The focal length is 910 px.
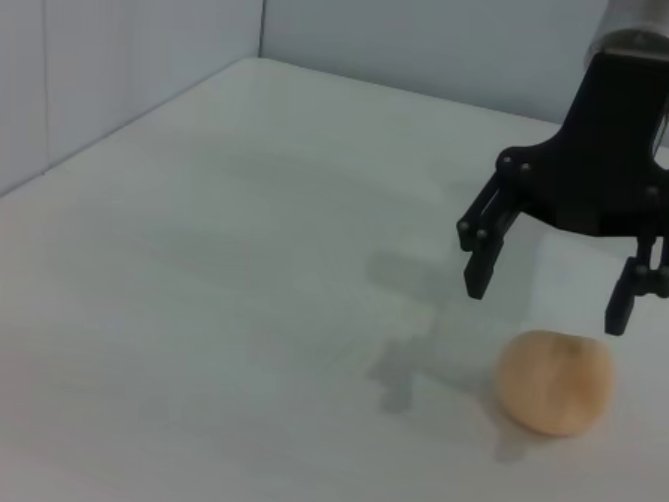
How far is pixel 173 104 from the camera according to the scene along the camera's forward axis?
2.658ft

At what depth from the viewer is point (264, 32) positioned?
0.957 metres

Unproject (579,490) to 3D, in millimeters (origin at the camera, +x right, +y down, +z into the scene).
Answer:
(118, 116, 442)

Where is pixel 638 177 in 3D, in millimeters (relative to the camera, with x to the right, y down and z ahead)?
(144, -35, 443)

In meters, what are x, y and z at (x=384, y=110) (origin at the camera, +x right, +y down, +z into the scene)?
(0.048, -0.134, 0.882)

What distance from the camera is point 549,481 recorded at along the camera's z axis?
1.459ft

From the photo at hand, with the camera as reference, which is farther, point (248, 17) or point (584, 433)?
point (248, 17)

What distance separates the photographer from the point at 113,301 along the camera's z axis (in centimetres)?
52.5

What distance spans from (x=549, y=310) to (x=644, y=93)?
0.594ft

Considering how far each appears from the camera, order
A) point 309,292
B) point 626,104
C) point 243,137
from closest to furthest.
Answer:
1. point 626,104
2. point 309,292
3. point 243,137

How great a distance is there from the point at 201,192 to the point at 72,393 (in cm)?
25.0

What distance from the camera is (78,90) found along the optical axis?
0.661 metres

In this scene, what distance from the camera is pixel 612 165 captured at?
0.447 meters

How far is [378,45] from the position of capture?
930 mm

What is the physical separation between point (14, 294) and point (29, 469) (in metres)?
0.145

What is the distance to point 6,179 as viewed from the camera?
61.0cm

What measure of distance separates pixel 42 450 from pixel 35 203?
0.247m

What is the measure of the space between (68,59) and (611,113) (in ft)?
1.227

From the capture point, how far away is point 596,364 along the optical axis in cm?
46.8

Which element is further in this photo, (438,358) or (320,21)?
(320,21)

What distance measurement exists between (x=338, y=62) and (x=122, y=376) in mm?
559

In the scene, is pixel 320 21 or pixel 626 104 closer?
pixel 626 104

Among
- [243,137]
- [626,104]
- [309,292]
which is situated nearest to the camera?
[626,104]
